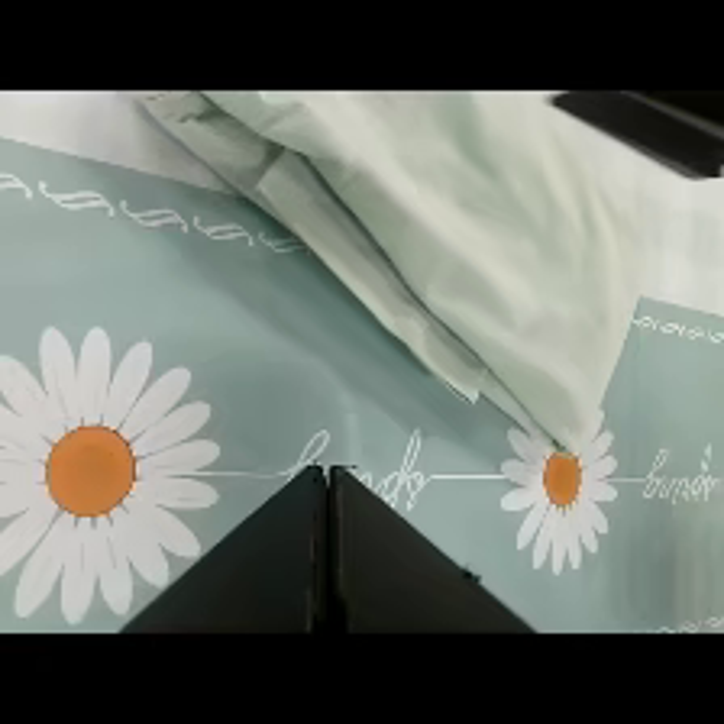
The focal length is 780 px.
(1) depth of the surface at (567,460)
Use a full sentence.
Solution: The camera is separated from the surface at (567,460) by 50.6 cm.
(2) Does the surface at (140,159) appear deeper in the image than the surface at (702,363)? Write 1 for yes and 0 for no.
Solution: 0
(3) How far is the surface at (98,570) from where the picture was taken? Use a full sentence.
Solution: The photo places the surface at (98,570) at a depth of 32.1 cm.
